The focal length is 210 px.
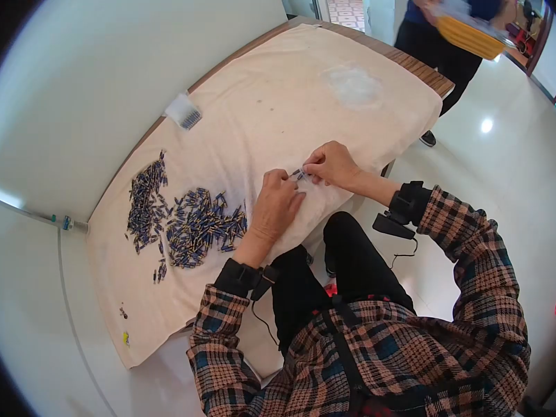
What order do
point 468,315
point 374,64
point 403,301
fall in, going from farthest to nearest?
point 403,301, point 374,64, point 468,315

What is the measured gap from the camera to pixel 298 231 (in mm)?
402

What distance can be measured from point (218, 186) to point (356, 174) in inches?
12.27

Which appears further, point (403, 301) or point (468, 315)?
point (403, 301)

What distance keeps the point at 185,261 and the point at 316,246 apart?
30.95 inches

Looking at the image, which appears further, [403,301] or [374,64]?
[403,301]

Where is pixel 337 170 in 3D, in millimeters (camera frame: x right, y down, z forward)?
(94, -61, 326)

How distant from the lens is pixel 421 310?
0.886 meters

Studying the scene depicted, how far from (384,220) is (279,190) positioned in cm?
17.9

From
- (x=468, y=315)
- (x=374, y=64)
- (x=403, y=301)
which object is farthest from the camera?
(x=403, y=301)

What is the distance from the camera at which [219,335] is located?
0.298 m

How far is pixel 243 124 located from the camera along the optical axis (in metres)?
0.513

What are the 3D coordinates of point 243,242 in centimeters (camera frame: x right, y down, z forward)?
(-6.1, 6.0, 37.1)

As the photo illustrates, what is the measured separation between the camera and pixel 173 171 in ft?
1.842

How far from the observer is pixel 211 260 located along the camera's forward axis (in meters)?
0.442

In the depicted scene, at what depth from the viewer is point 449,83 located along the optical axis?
368mm

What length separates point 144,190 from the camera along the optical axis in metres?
0.573

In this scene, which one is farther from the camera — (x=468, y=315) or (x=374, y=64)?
(x=374, y=64)

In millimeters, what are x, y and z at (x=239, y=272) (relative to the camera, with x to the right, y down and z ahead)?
(-65, 105, 336)

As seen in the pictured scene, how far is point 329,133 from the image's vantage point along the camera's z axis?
1.401 feet

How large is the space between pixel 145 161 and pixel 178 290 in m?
0.470

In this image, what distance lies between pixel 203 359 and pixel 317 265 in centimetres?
90.3

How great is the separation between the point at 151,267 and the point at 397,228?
1.939 feet
